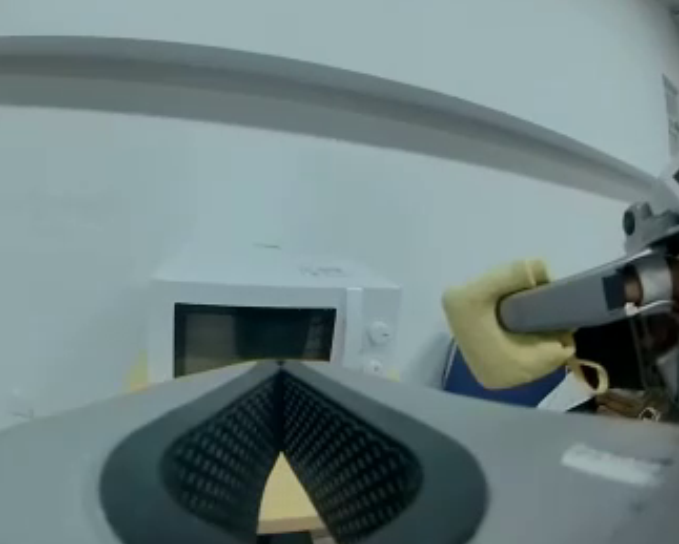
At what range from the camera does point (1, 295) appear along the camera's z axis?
0.648 meters

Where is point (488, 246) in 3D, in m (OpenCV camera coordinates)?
(0.595, -0.086, 1.255)

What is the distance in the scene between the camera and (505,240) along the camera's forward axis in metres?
1.288

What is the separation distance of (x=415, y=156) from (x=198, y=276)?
85.2 cm

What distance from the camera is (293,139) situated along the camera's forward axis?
89.1 cm

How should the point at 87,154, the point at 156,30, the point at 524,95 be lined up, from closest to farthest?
the point at 156,30 → the point at 87,154 → the point at 524,95

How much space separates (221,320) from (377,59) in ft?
2.597

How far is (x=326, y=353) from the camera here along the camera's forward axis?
1.888ft

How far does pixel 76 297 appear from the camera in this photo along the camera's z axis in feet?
2.444

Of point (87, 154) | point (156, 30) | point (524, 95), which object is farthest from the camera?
point (524, 95)

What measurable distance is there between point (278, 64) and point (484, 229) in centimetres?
97.0

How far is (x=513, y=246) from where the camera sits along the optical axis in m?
1.314

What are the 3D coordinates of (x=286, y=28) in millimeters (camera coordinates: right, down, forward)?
(-112, -632, 667)

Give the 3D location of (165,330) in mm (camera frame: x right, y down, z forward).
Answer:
(-275, 104, 465)

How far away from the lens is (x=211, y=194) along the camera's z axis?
0.835 m

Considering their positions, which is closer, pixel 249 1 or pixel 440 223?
pixel 249 1

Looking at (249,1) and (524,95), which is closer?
(249,1)

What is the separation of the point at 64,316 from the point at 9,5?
93.7 cm

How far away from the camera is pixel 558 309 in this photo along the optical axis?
7.42 inches

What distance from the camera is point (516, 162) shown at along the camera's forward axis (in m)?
1.246

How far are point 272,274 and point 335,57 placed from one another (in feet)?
1.989

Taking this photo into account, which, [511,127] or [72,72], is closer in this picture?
[72,72]

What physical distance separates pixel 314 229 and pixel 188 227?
1.254 ft
